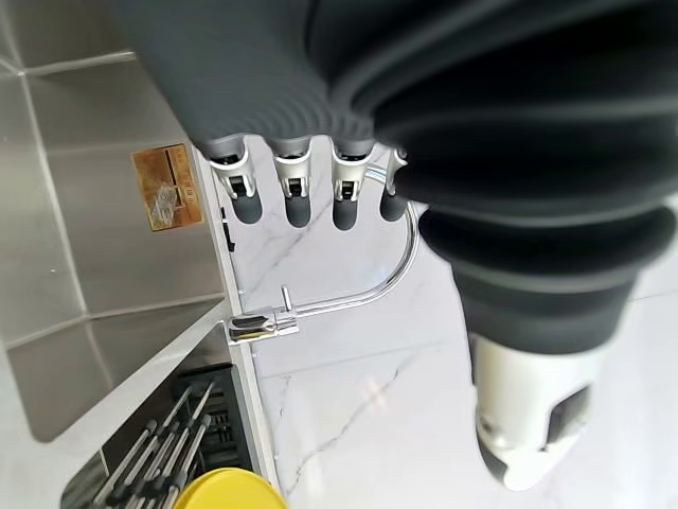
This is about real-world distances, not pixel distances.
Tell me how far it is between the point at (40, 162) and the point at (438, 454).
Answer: Around 85.3 cm.
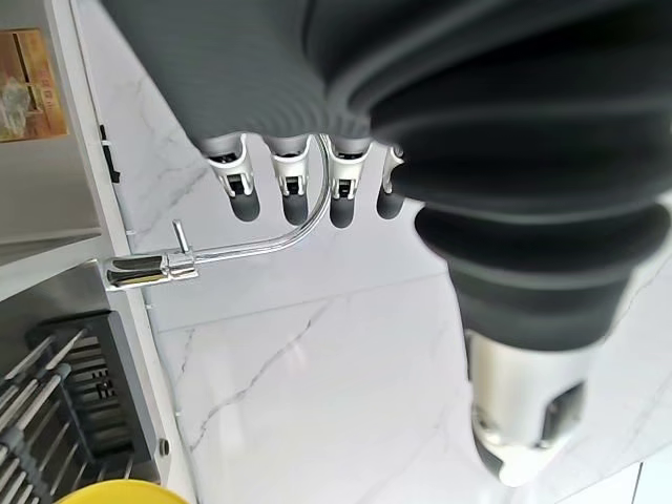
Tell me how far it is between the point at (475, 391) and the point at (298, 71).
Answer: Around 9.4 cm.
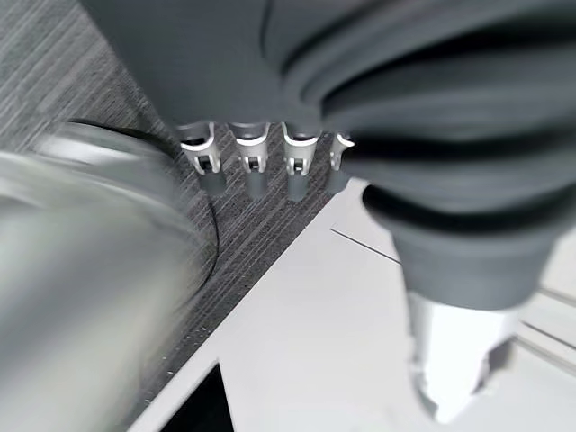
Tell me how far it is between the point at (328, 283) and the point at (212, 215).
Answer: Around 33.7 cm.
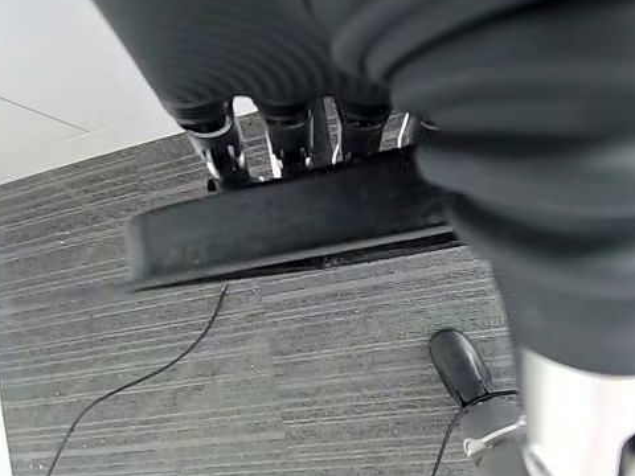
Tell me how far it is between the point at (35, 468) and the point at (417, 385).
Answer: Around 91.3 cm.
